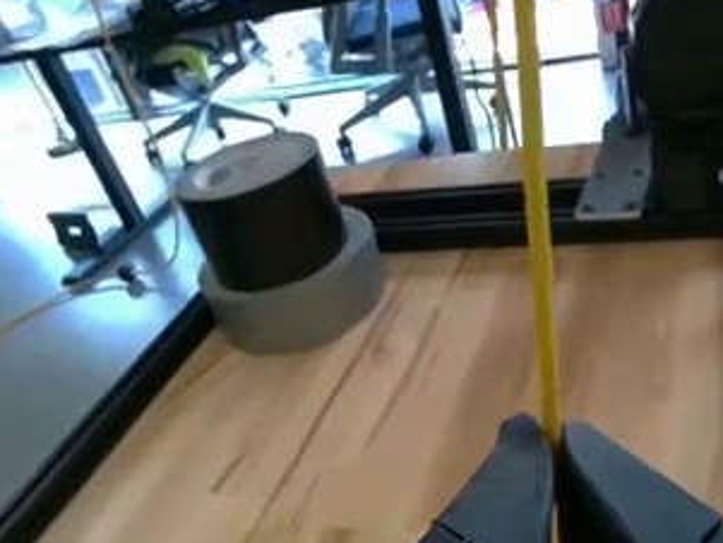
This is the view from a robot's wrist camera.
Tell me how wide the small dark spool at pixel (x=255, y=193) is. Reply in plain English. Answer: To grasp the small dark spool at pixel (x=255, y=193), the gripper must open about 9.9 centimetres.
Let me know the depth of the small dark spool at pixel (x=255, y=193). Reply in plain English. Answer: In camera coordinates, the small dark spool at pixel (x=255, y=193) has a depth of 52.5 centimetres.
